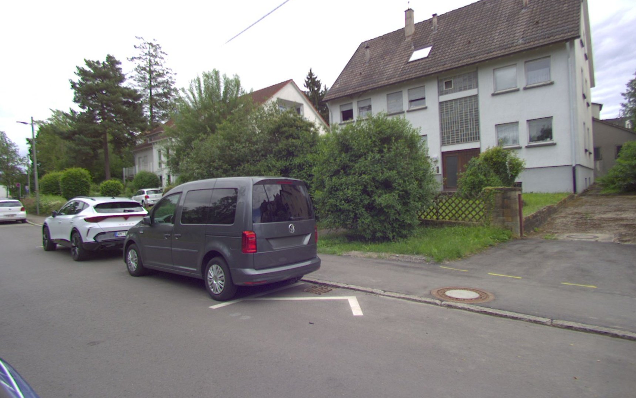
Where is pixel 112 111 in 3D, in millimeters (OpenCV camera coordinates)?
(-22859, -9390, 40000)

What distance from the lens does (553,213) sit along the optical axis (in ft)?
42.1

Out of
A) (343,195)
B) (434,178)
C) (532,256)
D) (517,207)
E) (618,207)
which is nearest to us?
(532,256)

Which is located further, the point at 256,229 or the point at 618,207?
the point at 618,207

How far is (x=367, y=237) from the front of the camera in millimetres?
9681

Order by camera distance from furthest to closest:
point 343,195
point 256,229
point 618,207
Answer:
point 618,207, point 343,195, point 256,229

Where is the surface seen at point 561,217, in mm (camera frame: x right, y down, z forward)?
(7776, 560, 12172)

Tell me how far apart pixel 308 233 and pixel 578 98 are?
17267mm

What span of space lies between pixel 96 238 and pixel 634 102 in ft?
113

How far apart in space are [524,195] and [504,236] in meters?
1.43

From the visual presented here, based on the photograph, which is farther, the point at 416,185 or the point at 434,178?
the point at 434,178

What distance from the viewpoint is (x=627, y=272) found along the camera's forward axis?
599 centimetres

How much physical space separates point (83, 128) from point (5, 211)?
19.9 m

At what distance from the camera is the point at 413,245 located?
26.6ft

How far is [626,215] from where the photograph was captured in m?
11.4

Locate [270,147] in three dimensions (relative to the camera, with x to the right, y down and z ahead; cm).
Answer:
(-172, -181, 1325)

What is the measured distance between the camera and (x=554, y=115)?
1778 cm

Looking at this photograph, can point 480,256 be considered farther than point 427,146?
No

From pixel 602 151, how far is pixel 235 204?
33117 millimetres

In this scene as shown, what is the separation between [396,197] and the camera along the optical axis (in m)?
9.34

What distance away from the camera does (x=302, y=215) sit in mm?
5627

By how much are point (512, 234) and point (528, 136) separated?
11.1 metres

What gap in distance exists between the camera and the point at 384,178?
9.56 m
